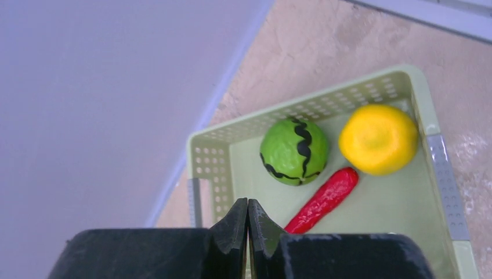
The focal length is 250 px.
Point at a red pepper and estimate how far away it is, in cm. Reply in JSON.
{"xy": [332, 193], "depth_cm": 29.0}
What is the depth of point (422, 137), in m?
0.233
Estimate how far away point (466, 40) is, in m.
0.257
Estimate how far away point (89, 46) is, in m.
0.290
